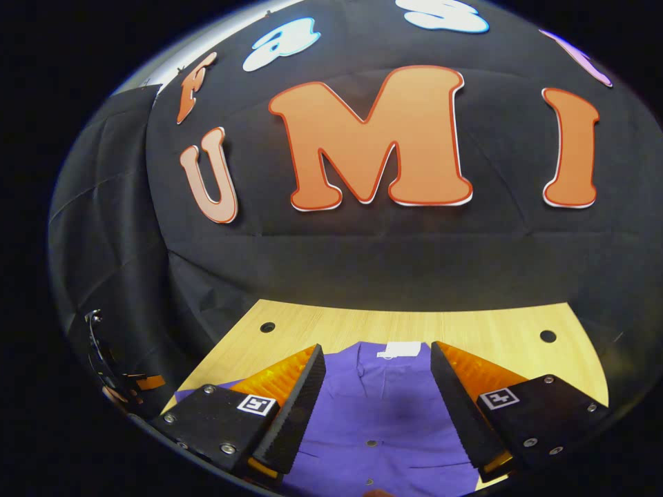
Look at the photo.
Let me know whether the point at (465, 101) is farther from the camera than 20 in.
Nope.
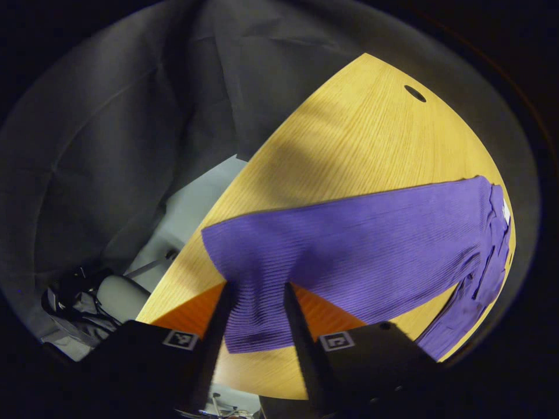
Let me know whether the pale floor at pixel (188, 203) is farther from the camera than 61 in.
Nope.
